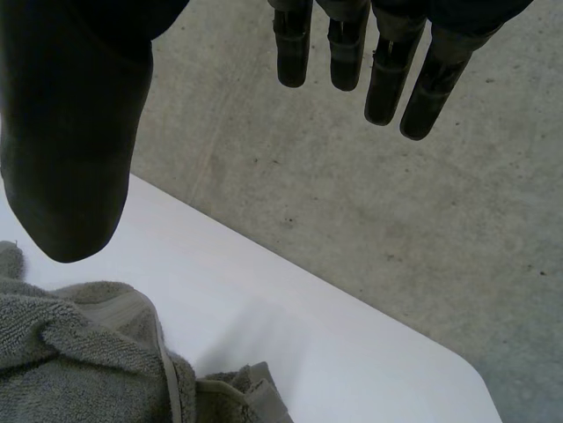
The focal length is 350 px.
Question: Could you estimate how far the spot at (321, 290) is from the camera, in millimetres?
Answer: Around 650 millimetres.

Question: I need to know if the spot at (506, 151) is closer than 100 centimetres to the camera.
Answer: Yes

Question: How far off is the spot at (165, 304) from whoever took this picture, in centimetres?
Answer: It's about 43.9 centimetres away.

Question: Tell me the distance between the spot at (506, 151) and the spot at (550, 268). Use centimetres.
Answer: About 21.7 centimetres.

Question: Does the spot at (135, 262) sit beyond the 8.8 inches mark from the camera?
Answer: Yes

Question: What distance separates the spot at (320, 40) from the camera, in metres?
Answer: Around 0.601 metres.

